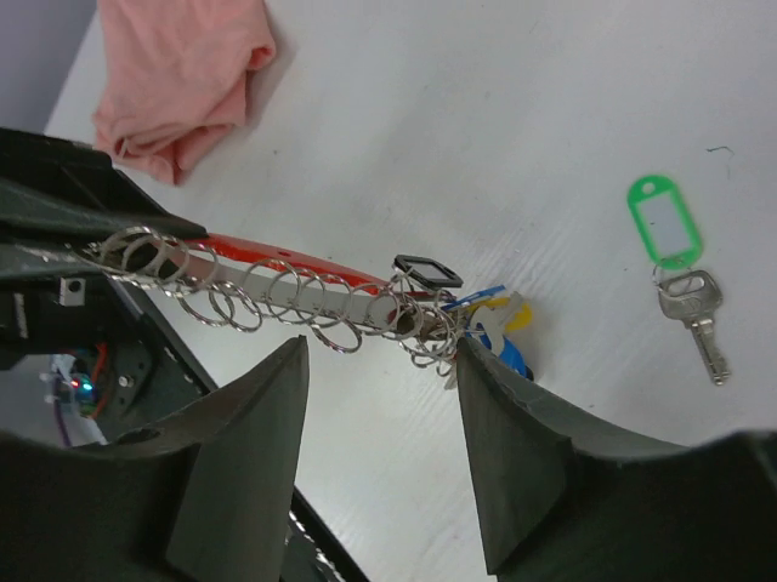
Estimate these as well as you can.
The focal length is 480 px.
### If x were measured rightward from the left edge, which of the crumpled pink cloth located at (182,73) and the image centre would have the higher x, the centre or the object?
The centre

### Measuring the gap starting at the green-tagged key located at (665,230) and ending at the gripper, which direction would the ruler point, from the camera's view, left or right?
Left

